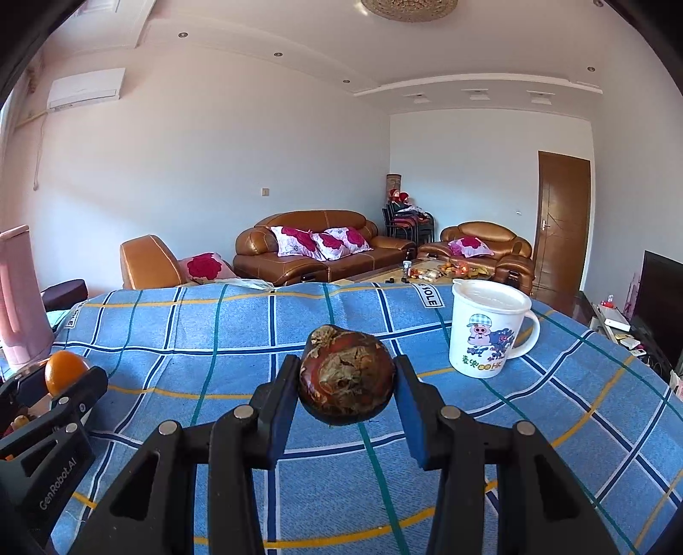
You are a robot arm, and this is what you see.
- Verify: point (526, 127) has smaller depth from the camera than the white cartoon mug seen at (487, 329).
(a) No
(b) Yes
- a
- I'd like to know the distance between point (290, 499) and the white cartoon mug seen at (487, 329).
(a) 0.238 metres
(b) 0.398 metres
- a
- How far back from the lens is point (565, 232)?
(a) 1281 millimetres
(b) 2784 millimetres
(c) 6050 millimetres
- b
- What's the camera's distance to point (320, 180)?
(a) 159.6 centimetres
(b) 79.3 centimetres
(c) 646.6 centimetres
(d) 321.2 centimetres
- d
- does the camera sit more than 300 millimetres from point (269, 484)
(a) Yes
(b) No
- b
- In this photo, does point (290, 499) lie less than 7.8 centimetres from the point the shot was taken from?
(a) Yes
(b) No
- b
